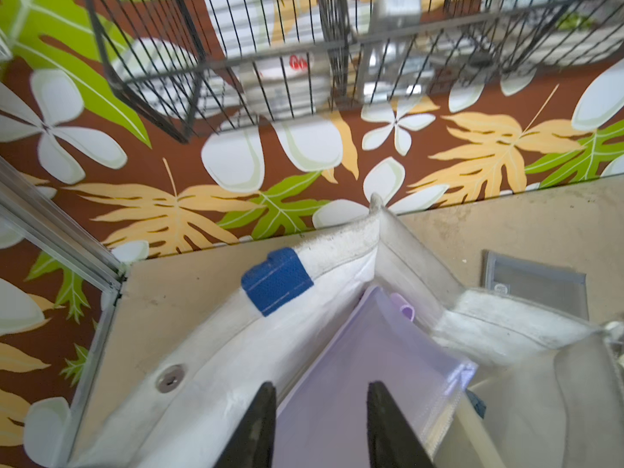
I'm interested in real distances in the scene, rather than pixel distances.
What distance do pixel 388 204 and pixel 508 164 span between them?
0.192m

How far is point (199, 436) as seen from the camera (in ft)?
0.636

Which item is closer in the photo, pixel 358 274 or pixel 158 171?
pixel 358 274

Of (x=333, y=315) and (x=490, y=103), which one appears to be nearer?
(x=333, y=315)

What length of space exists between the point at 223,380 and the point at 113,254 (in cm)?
41.1

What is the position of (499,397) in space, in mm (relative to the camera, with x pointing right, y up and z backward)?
(120, -98, -180)

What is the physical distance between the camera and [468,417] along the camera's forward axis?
15.5 centimetres

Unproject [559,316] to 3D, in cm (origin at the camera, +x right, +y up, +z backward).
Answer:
(12.0, -3.7, -13.6)

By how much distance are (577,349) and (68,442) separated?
0.554 m

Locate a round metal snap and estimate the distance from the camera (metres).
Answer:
(170,377), 0.159 metres

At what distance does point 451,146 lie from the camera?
40.9 cm

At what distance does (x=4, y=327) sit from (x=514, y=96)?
2.223 ft

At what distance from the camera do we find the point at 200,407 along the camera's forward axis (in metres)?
0.188

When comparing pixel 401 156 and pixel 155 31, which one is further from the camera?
pixel 401 156

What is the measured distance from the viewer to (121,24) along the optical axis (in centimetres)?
26.3

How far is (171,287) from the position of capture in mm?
462

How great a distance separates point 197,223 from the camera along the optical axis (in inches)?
18.38

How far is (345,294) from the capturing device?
222mm
